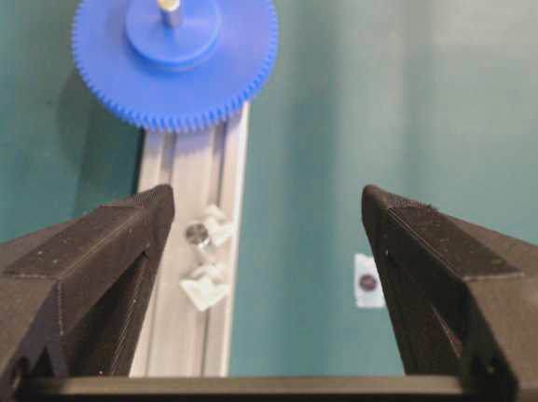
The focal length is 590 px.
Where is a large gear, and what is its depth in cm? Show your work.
Location: (175, 67)
Edges: (72, 42), (277, 42)
Apparent span = 277 - 72 = 205 px
True span ~ 11.8 cm
Distance from the camera = focal length * true span / apparent span = 590 * 11.8 / 205 = 34.0 cm
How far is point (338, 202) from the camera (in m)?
0.373
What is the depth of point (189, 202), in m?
0.345
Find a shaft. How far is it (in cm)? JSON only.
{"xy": [170, 6], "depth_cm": 31.8}
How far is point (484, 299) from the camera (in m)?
0.091
